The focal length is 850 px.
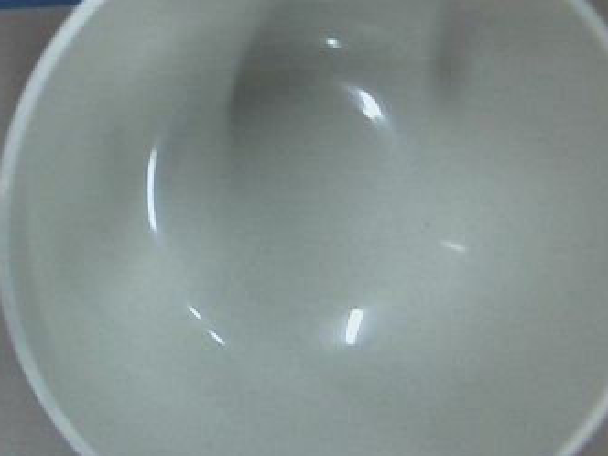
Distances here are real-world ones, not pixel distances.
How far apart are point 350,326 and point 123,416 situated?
0.08m

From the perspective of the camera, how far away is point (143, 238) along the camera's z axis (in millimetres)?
247

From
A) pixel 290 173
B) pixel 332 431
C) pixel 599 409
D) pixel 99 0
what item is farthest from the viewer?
pixel 290 173

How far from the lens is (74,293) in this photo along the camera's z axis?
218mm

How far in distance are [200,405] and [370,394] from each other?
0.164 ft

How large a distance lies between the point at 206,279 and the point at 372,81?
7.9cm

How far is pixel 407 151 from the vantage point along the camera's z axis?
267mm

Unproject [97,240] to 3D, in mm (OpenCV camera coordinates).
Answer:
(-57, 4, 232)

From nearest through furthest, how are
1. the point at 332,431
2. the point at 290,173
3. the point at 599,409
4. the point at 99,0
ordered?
the point at 99,0 < the point at 599,409 < the point at 332,431 < the point at 290,173

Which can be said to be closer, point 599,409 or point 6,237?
point 6,237

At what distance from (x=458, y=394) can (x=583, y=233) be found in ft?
0.18

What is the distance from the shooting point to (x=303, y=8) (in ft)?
0.80

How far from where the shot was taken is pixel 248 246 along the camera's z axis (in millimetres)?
265

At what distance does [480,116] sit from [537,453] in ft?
0.30

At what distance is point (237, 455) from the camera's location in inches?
8.89

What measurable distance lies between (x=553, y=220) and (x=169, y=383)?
112 mm

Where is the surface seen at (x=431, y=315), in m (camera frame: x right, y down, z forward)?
(0.037, 0.026, 0.258)

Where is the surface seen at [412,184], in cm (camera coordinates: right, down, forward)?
(3.4, -1.4, 27.0)

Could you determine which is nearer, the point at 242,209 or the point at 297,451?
the point at 297,451

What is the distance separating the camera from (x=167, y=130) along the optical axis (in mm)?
245

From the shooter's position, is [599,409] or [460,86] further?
[460,86]

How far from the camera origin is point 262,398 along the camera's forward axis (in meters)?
0.25

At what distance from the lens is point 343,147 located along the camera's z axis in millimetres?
263
